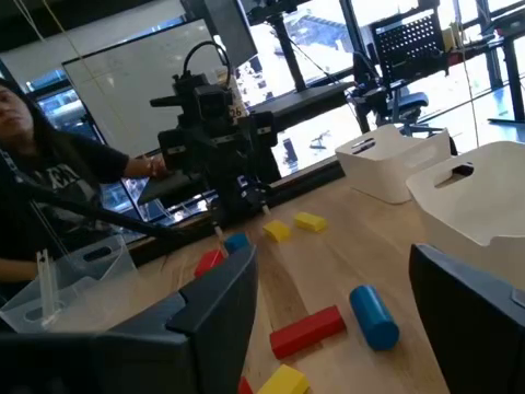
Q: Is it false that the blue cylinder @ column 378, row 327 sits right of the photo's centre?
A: no
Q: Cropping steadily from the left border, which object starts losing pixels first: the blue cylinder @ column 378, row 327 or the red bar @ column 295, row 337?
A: the red bar
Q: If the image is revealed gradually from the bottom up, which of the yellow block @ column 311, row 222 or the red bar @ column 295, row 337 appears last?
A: the yellow block
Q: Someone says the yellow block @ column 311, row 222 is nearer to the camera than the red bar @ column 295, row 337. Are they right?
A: no
